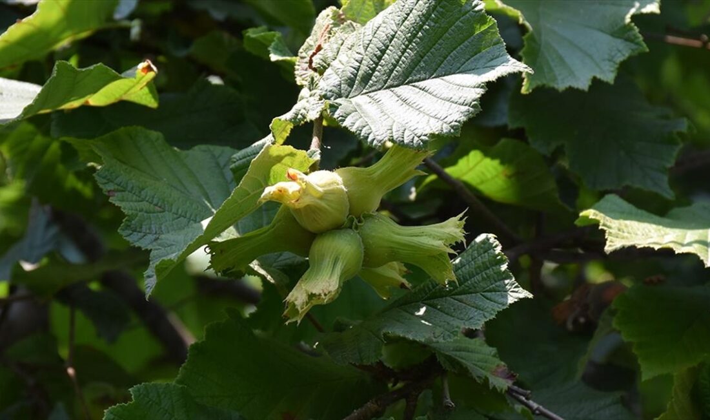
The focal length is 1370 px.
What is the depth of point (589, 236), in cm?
69.9
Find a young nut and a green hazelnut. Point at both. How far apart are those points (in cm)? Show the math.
Young nut: at (261, 243), depth: about 51.2 cm
Green hazelnut: at (412, 244), depth: about 49.7 cm
Difference across the image: about 5.6 cm
Depth difference = 51.2 - 49.7 = 1.5 cm
Straight-line distance = sqrt(difference across the image^2 + depth difference^2) = sqrt(5.6^2 + 1.5^2) = 5.8 cm
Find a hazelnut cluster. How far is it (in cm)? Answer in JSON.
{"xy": [345, 233], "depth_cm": 49.2}
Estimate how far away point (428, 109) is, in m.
0.503
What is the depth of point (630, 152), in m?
0.686
